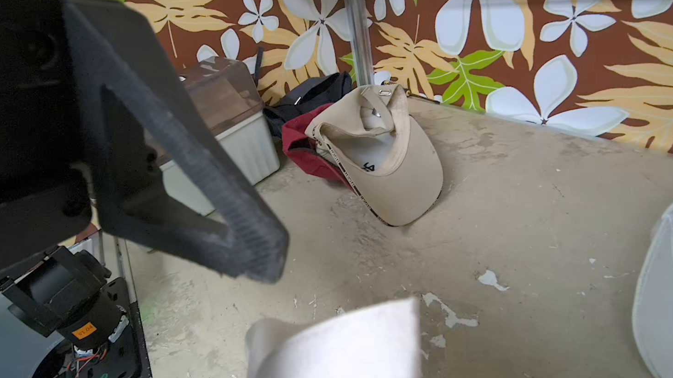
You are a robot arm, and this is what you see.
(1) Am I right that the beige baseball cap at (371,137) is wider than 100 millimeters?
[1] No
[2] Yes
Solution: [2] Yes
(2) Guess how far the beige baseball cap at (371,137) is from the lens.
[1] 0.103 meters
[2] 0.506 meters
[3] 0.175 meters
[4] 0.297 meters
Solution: [2] 0.506 meters
